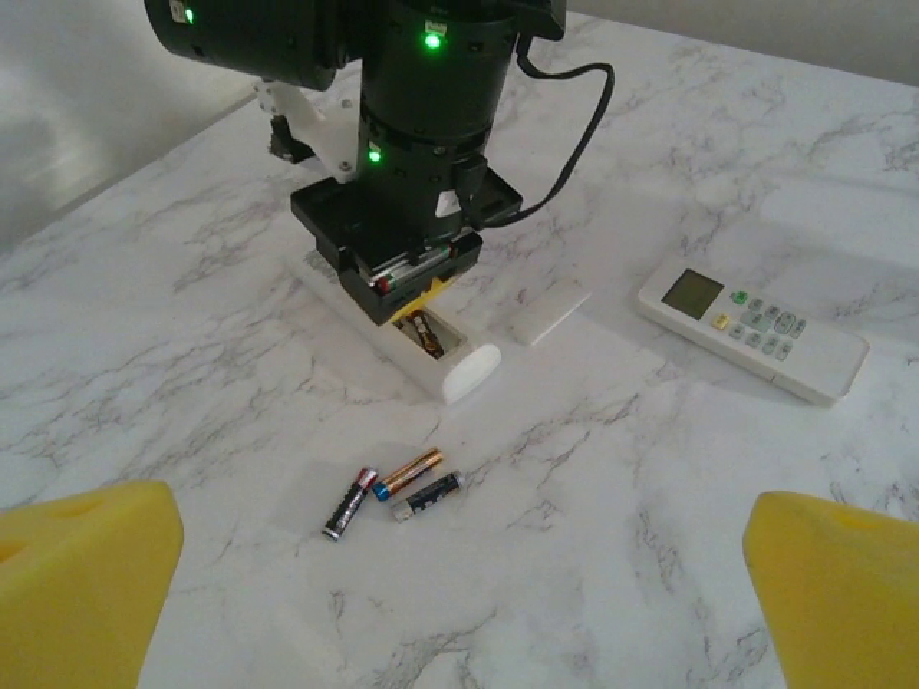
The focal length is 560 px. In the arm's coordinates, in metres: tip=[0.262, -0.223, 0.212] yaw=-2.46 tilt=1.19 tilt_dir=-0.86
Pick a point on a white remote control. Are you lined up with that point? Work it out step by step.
White remote control: pixel (809, 358)
Where the gripper would land, going straight down: (498, 686)
Gap right in the picture ≈ 0.187 m
Gap up in the picture ≈ 0.164 m
Picture right, in the arm's axes = (cos(yaw), sin(yaw)) = (cos(-2.46), sin(-2.46)) = (-0.777, -0.630)
Picture up, in the arm's axes = (-sin(yaw), cos(yaw)) = (0.630, -0.777)
Move = gap right * picture right + gap up * picture up = 0.187 * (-0.777, -0.630) + 0.164 * (0.630, -0.777) = (-0.042, -0.245) m
Target = tip + move = (0.262, -0.223) + (-0.042, -0.245) = (0.220, -0.468) m
Distance to move = sqrt((-0.042)^2 + (-0.245)^2) = 0.249 m
Lined up (within 0.02 m)? 0.249 >= 0.02, so no
